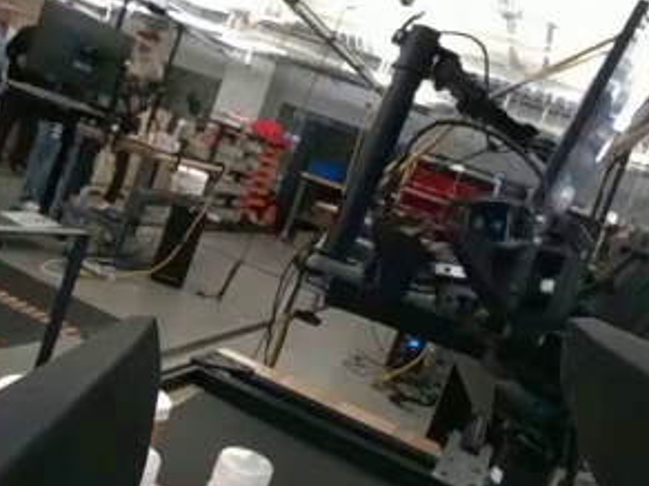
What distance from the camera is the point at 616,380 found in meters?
0.092

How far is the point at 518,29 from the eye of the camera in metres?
4.343

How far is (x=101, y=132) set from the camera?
3.453m

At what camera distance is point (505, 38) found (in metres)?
4.373

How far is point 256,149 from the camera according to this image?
4.303m

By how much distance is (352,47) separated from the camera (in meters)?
4.544

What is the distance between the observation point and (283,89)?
4529mm

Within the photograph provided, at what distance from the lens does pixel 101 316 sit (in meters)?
2.809

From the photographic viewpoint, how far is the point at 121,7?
14.613 ft
